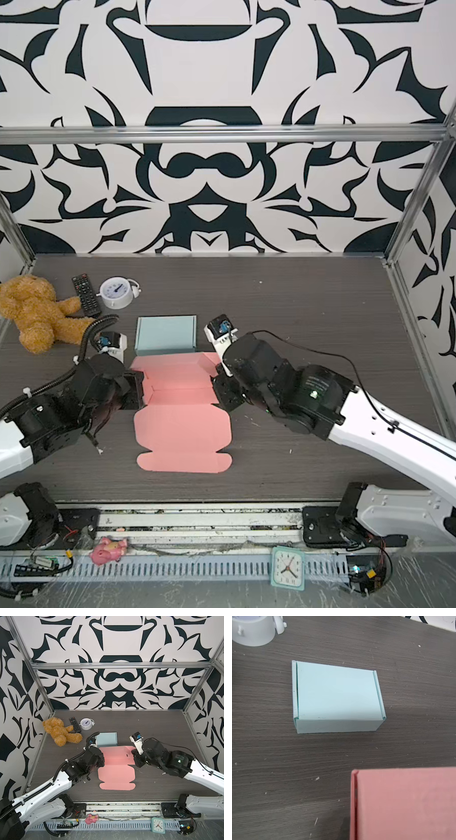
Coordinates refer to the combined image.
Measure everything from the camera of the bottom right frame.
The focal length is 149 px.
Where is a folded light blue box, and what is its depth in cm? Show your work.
Position in the image: (335, 694)
Endpoints: (292, 697), (381, 694)
Size in pixels = √((381 − 292)² + (697 − 694)²) = 89 px
Actual size ≈ 15.4 cm
Distance from the camera = focal length × actual size ÷ size in pixels = 149 × 15.4 ÷ 89 = 25.8 cm
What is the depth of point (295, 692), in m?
0.229
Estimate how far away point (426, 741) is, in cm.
33.0
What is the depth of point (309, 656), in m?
0.312
